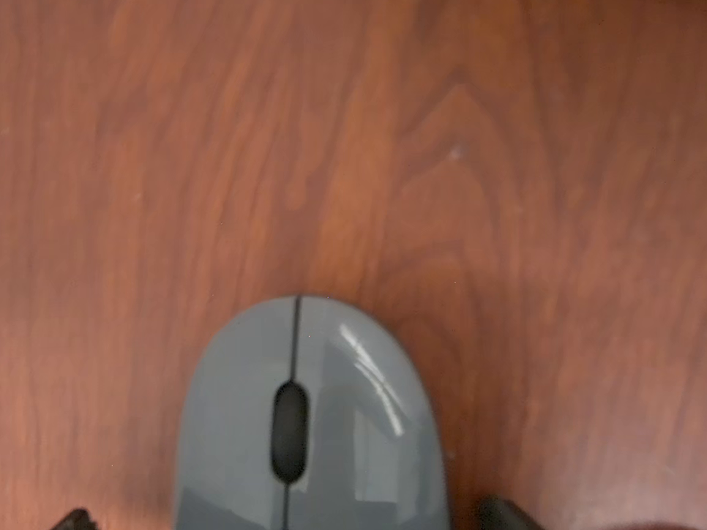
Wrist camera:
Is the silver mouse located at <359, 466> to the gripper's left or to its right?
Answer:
Confirmed: right.
